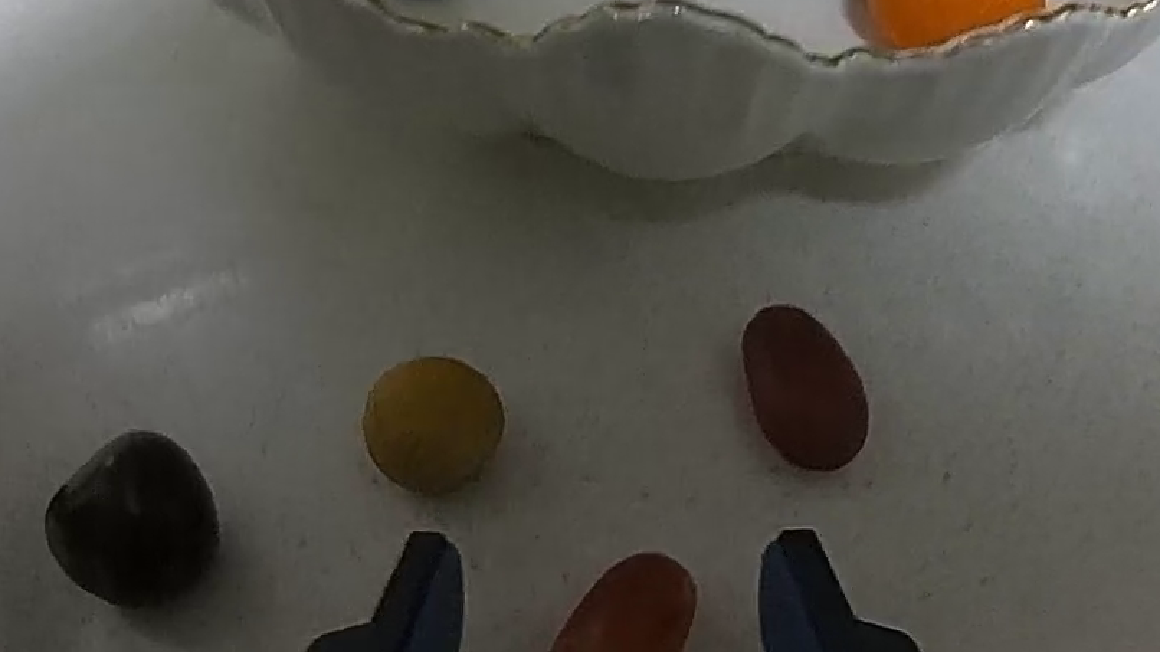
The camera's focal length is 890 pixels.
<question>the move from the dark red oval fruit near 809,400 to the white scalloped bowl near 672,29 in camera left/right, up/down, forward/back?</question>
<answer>2.5 cm to the left; 5.1 cm up; 3.3 cm back</answer>
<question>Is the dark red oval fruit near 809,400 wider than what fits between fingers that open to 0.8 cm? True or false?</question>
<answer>True</answer>
